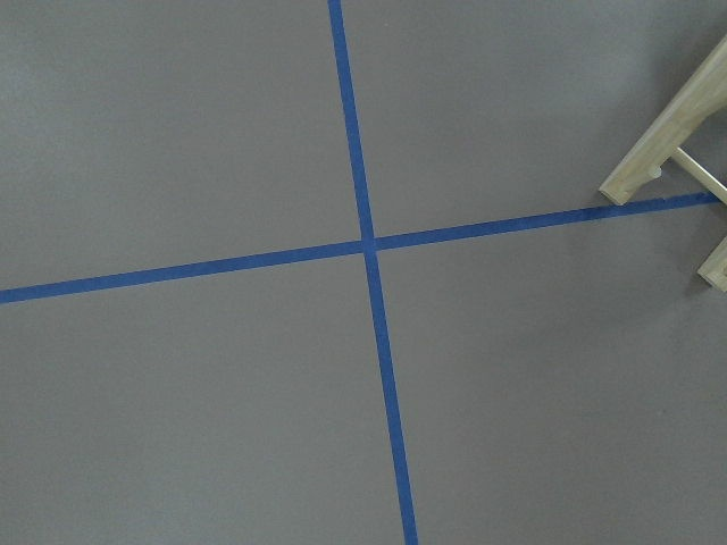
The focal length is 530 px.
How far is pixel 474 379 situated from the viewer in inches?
17.12

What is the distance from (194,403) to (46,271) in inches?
6.35

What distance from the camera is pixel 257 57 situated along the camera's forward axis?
440mm

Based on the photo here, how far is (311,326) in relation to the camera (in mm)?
434

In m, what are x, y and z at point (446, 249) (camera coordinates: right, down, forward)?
(0.070, -0.021, 0.439)

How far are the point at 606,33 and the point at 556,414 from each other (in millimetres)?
320

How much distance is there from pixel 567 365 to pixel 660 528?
0.156m

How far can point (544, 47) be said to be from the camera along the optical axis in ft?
1.439

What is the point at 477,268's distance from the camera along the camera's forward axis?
439 millimetres

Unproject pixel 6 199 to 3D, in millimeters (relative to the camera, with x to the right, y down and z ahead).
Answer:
(-294, -62, 432)

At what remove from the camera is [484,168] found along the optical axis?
443 mm

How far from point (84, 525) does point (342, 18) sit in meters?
0.467

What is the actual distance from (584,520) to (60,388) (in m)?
0.441

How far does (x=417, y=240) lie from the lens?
439mm

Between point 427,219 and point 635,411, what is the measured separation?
235mm

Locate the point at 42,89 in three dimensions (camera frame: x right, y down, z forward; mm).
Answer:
(-266, -154, 436)

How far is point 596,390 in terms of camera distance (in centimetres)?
43.7

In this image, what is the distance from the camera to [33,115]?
1.428 feet
